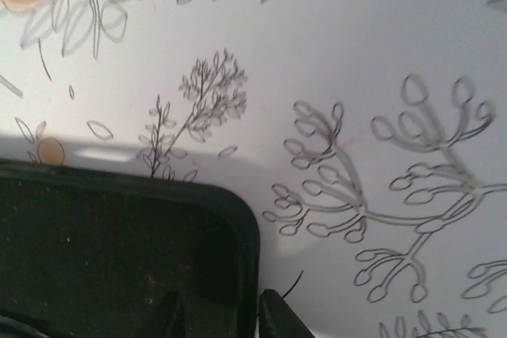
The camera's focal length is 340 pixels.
[INFO] side shift to align with the black phone case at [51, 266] (centimeters): left: 6
